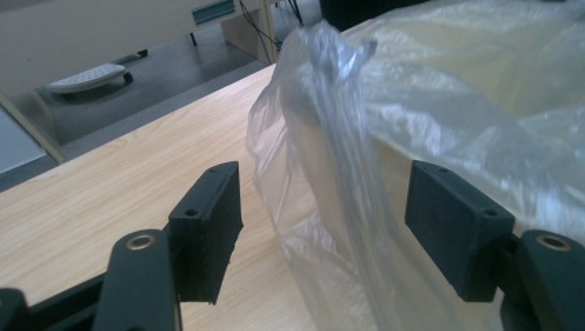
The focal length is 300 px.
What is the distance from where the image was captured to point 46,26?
3.469 feet

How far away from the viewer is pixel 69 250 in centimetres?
27.0

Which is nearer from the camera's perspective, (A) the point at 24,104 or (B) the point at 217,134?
(B) the point at 217,134

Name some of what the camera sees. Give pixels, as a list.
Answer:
- bag (331,104)

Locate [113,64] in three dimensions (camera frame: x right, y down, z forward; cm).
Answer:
(-112.1, -63.2, 185.5)

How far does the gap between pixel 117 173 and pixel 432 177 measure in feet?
1.133

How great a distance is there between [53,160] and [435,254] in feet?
5.196

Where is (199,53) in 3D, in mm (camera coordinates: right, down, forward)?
(-610, -729, 1935)

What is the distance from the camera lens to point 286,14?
6.538ft

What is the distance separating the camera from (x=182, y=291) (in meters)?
0.074

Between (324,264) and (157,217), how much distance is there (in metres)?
0.166

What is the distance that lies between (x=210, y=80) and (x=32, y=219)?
1.481 metres

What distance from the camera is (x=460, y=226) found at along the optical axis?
2.93 inches

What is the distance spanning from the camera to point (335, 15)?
1.384 m

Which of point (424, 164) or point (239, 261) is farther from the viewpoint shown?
point (239, 261)

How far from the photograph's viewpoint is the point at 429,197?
0.291ft

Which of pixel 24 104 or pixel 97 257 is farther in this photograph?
pixel 24 104

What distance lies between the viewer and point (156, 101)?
1572mm
